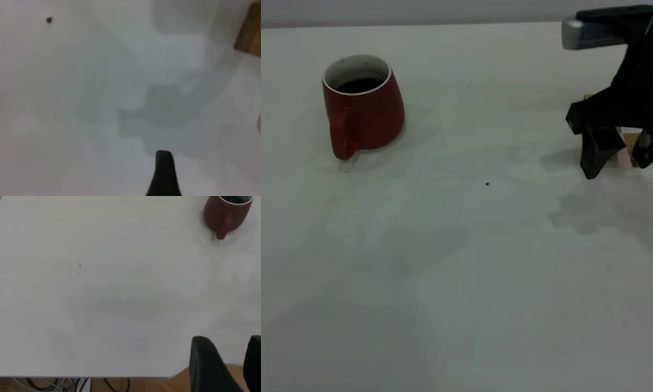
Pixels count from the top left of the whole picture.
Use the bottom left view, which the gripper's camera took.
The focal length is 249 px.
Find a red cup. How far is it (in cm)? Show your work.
Pixel: (226, 212)
Edge pixels: (203, 217), (245, 217)
Size in pixels = 245 − 203 = 42 px
Actual size ≈ 9.0 cm
Depth = focal length × actual size ÷ size in pixels = 249 × 9.0 ÷ 42 = 53.4 cm
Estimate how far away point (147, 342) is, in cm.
46.5
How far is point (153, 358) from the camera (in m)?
0.453
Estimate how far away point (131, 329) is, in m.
0.475
